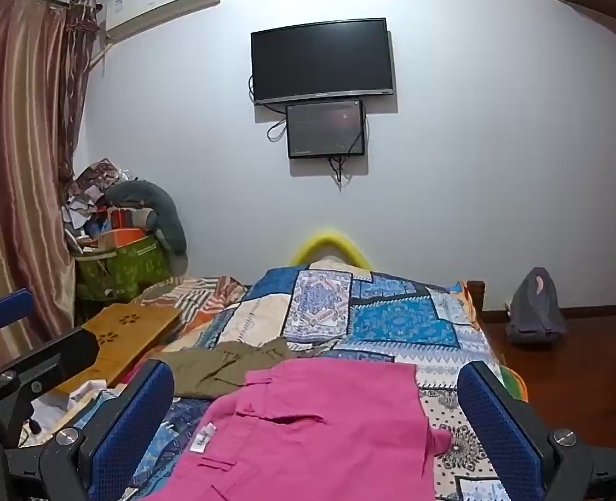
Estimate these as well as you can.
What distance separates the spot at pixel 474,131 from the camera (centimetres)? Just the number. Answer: 154.2
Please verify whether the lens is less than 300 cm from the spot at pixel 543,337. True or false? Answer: true
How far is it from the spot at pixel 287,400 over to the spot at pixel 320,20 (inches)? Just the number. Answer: 71.9
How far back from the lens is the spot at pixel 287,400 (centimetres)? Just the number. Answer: 48.8
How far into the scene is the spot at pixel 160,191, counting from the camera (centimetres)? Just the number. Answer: 184.3
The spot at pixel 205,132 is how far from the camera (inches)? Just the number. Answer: 71.8
